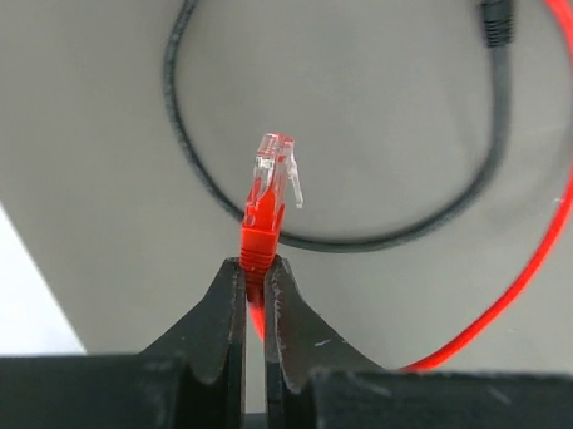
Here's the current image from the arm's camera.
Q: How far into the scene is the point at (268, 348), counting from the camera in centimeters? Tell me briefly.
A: 8.4 centimeters.
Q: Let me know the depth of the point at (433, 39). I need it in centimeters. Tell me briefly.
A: Roughly 25.4 centimeters.
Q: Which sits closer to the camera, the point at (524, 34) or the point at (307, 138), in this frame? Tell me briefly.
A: It's the point at (524, 34).
